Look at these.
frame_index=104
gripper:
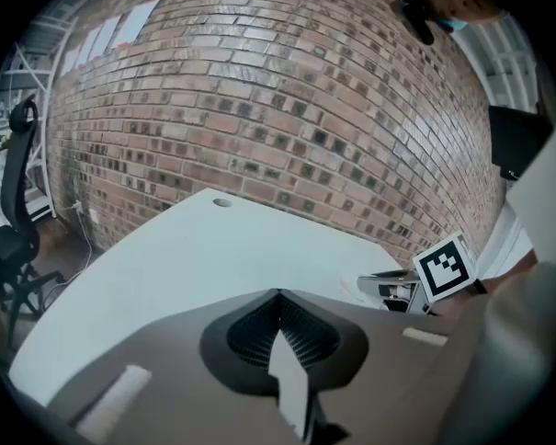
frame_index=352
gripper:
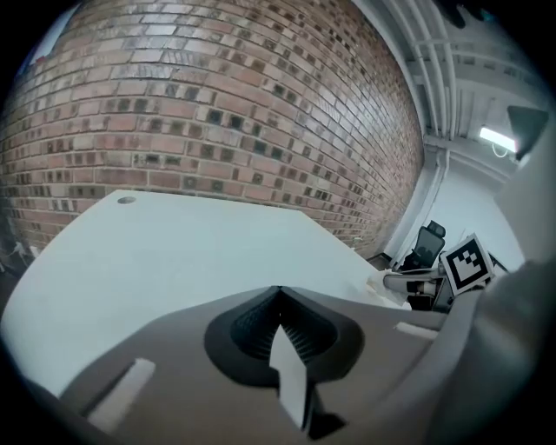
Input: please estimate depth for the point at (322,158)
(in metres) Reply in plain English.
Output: The depth of the point at (322,158) is 0.613m.
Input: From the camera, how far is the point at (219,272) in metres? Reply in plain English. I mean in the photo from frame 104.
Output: The distance from the camera to the point at (219,272) is 0.186m.
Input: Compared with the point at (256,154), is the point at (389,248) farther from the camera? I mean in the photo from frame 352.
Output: Yes.
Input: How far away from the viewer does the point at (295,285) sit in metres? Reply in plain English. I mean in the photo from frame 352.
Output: The z-distance from the camera to the point at (295,285) is 0.217m.
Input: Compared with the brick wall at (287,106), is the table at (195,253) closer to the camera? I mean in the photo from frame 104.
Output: Yes.
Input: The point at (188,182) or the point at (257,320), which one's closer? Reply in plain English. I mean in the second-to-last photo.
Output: Between the point at (257,320) and the point at (188,182), the lens is nearest to the point at (257,320).
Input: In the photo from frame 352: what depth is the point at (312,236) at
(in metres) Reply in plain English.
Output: Relative to the camera, the point at (312,236) sits at a depth of 0.433m.
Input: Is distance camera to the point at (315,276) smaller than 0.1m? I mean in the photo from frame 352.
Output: No.
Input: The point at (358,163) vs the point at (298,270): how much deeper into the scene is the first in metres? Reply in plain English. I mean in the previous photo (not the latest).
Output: Behind the point at (298,270), at a greater camera distance, sits the point at (358,163), by 0.194m.
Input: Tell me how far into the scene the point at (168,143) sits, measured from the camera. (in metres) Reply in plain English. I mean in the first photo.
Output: The distance from the camera to the point at (168,143) comes out to 0.381m.
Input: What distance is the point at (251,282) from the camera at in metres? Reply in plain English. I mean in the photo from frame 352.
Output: The camera depth at the point at (251,282) is 0.196m.
